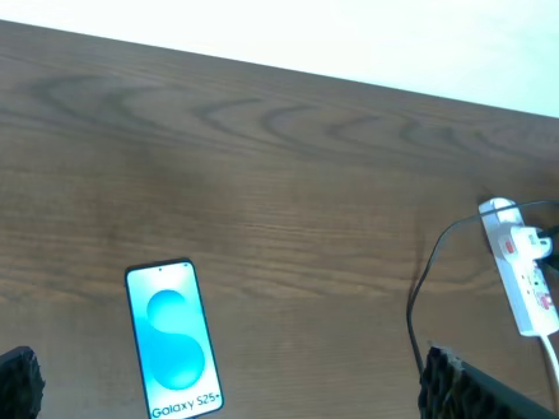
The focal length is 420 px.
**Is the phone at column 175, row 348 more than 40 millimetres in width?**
yes

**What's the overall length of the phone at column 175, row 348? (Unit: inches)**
6.3 inches

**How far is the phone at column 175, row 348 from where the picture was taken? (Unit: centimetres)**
42.3 centimetres

